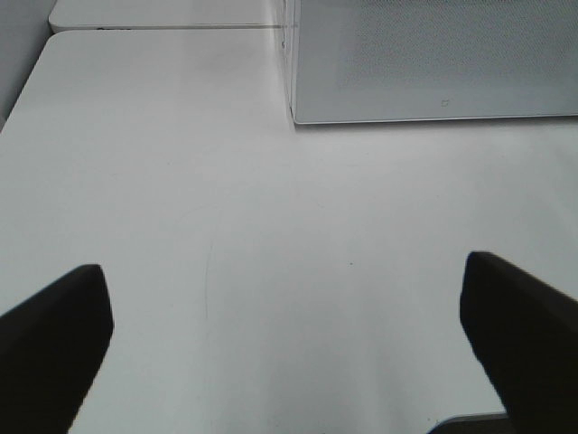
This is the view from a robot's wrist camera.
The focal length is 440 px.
The scene depth at the surface at column 518, row 244 is 44.2 cm.
Taking the surface at column 137, row 331 as the reference, the surface at column 148, row 200 is farther away by 9.3 cm.
distance from the surface at column 212, row 23 to the surface at column 148, row 200 is roughly 36.3 cm
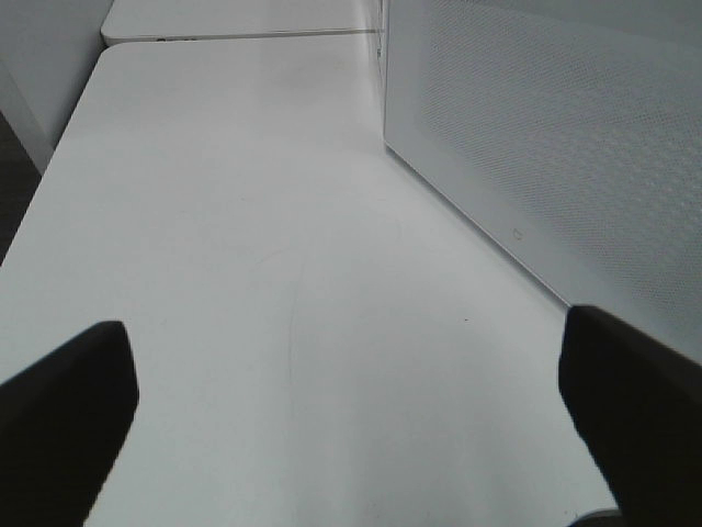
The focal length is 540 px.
The scene depth at the surface at column 455, row 349 is 40.0 cm.
Taking the surface at column 429, row 402 as the reference, the surface at column 63, row 108 is farther away by 25.1 cm.
distance from the surface at column 63, row 108 to the surface at column 429, row 343 is roughly 50.0 cm
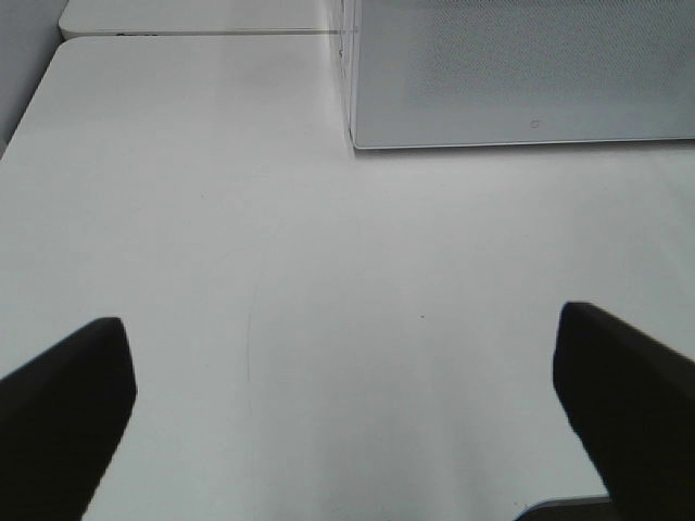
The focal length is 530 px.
The scene depth at the surface at column 224, row 315 is 42.1 cm.
Taking the surface at column 73, row 428 as the reference, the surface at column 127, row 236 is farther away by 37.4 cm.
distance from the surface at column 457, row 16 to the surface at column 114, row 135 is roughly 36.0 cm
